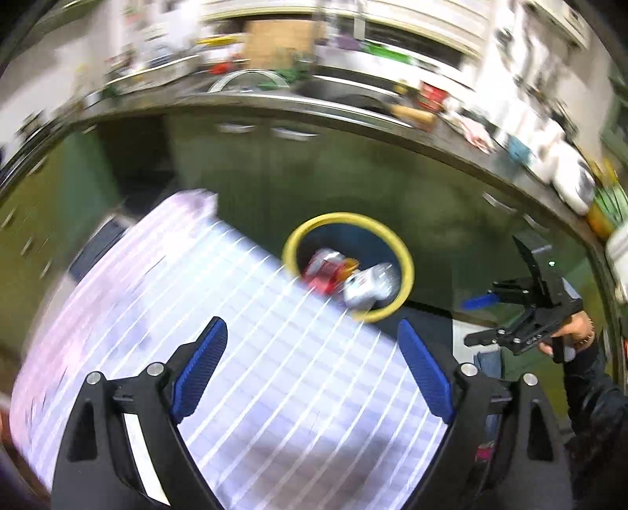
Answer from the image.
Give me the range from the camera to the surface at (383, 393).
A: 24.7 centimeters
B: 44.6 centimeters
A: 24.7 centimeters
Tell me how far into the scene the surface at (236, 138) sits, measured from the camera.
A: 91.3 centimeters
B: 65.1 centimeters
B: 65.1 centimeters
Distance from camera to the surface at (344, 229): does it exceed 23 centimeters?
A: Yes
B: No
A: Yes
